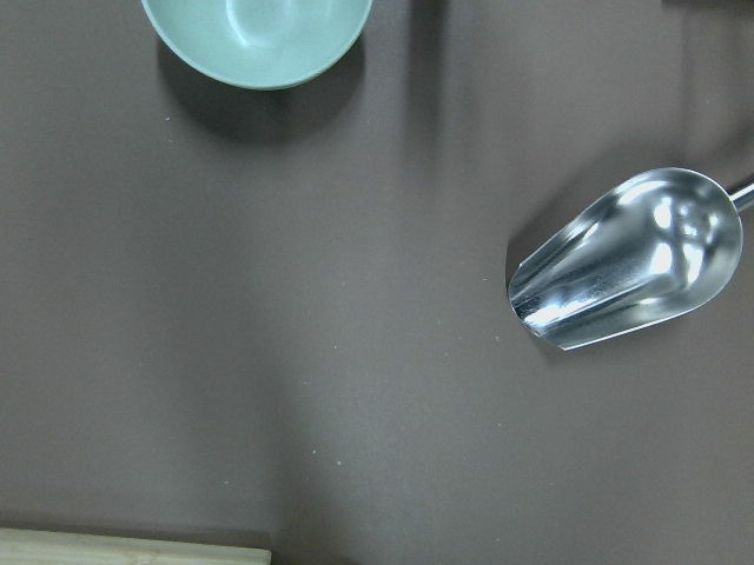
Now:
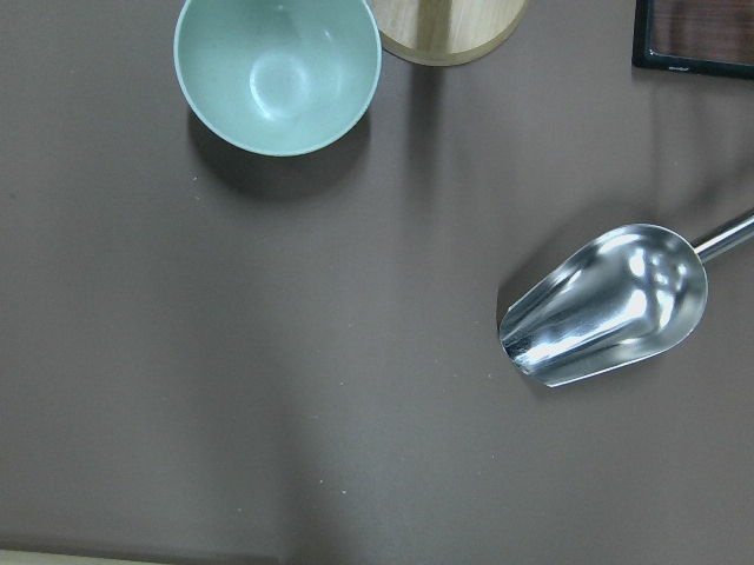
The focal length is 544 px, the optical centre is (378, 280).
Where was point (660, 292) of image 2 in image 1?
[688, 246]
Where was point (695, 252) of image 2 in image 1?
[731, 199]
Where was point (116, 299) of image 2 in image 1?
[83, 255]
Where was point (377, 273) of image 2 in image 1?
[374, 226]
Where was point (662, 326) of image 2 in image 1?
[689, 283]
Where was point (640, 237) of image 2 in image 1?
[667, 183]
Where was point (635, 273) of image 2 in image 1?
[660, 225]
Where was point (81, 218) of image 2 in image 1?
[40, 164]
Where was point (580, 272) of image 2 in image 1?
[598, 224]
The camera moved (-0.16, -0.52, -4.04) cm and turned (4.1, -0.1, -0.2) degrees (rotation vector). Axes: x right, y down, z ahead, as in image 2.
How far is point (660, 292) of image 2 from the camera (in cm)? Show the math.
Match in image 1: (688, 246)
Lens distortion: small
With the camera's turn undone = (688, 246) rotated by (-4.1, 0.1, 0.2) degrees = (689, 286)
Shift in x = 689 − 660 = 29 px
Pixels from centre = 689 − 378 = 311 px
Depth = (focal length × move right − pixels from centre × move ahead) / shift = (544 × (-0.16) − 311 × (-4.04)) / 29 = (-87.04 − (-1256.44)) / 29 = 1169.4 / 29 = 40.3 cm
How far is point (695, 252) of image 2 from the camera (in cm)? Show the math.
Match in image 1: (731, 199)
Lens distortion: small
With the camera's turn undone = (731, 199) rotated by (-4.1, 0.1, 0.2) degrees = (730, 240)
Shift in x = 730 − 695 = 35 px
Pixels from centre = 730 − 378 = 352 px
Depth = (focal length × move right − pixels from centre × move ahead) / shift = (544 × (-0.16) − 352 × (-4.04)) / 35 = (-87.04 − (-1422.08)) / 35 = 1335.04 / 35 = 38.1 cm
